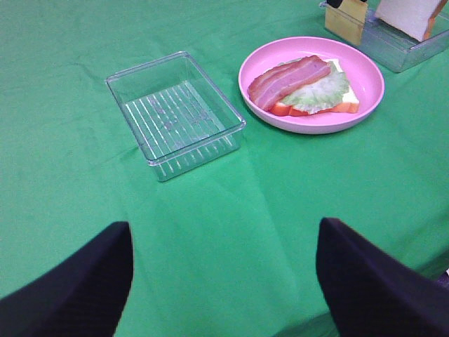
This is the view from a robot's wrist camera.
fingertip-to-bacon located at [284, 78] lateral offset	3.8 inches to the right
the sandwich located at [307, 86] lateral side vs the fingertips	Right
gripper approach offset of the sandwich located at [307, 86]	16.0 inches
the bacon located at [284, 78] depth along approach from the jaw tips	16.3 inches
